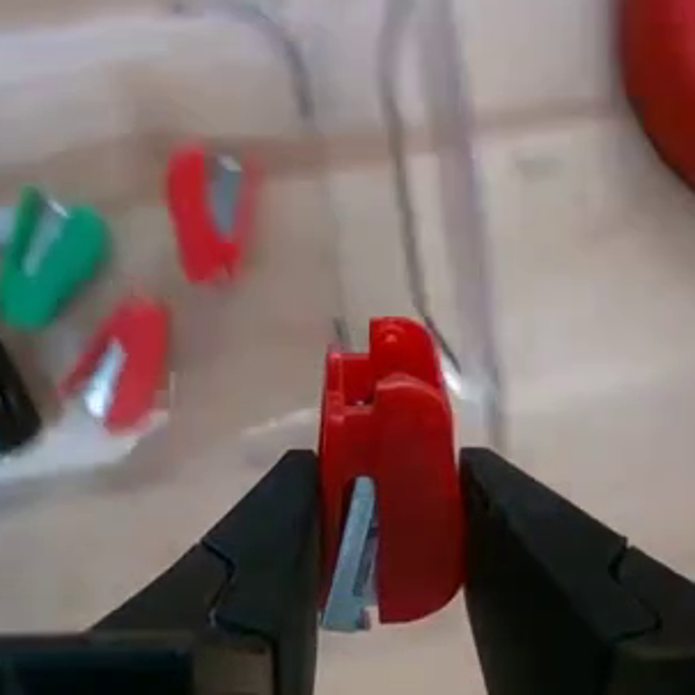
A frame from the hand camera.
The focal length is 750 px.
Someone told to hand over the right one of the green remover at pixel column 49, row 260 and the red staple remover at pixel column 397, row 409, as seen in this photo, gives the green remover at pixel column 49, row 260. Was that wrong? yes
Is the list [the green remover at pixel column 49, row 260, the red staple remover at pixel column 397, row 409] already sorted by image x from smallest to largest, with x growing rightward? yes
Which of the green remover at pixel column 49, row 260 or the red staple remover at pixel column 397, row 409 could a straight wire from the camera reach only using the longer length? the green remover
